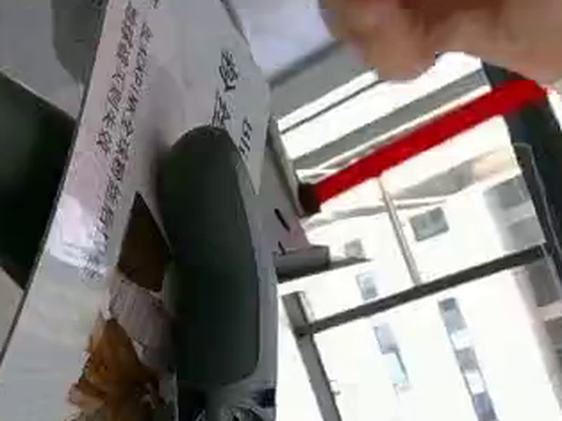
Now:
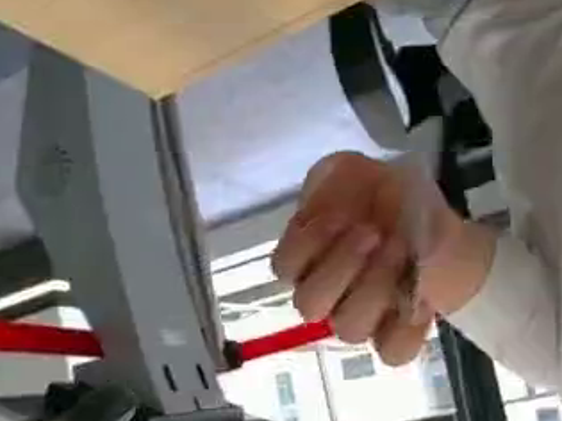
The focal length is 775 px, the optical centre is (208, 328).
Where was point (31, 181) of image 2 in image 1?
[68, 34]
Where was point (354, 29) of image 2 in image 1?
out of view
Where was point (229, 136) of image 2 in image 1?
out of view
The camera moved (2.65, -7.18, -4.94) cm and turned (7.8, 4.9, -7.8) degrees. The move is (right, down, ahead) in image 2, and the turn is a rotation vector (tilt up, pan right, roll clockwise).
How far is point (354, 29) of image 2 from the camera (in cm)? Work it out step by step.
Same point in image 1: out of view, so can't triangulate
Depth ≈ 85.9 cm
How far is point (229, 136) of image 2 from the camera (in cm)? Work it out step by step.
Same point in image 1: out of view, so can't triangulate
Depth ≈ 262.4 cm
